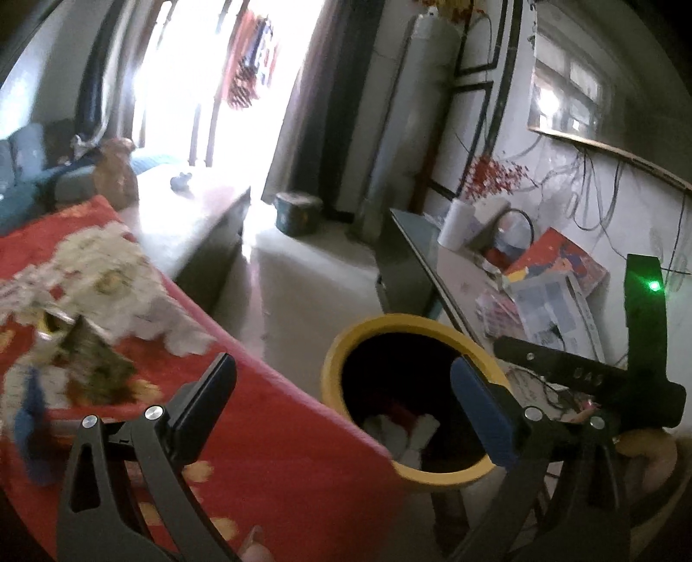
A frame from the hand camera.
The range from the camera to the red flowered bed cover at (260, 432) is 15.0 cm.
From where the picture was taken, the surface at (211, 110) is about 171.0 cm away.
In camera coordinates, the surface at (174, 249) has a depth of 56.9 cm.
In this photo, of the surface at (461, 71) and the surface at (494, 220), the more distant one is the surface at (461, 71).
